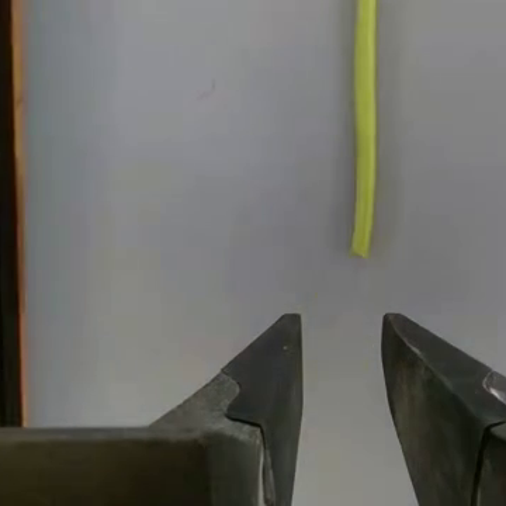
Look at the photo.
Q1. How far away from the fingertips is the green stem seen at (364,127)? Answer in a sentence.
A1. The distance from the fingertips to the green stem seen at (364,127) is 2 in.

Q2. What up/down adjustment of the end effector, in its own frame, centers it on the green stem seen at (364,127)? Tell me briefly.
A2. Move 2 in up.

